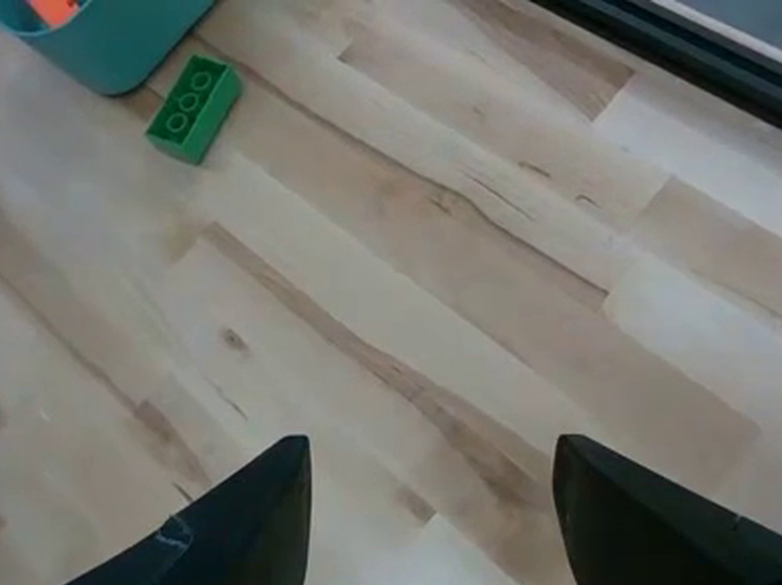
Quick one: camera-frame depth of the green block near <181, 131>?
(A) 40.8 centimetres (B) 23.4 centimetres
A
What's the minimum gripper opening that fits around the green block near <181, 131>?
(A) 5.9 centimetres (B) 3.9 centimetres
B
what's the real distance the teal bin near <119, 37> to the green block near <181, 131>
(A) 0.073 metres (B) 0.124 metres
A
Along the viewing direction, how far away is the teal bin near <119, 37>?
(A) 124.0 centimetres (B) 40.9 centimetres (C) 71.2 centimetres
B
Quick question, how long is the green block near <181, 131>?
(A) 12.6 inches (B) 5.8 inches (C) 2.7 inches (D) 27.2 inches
C
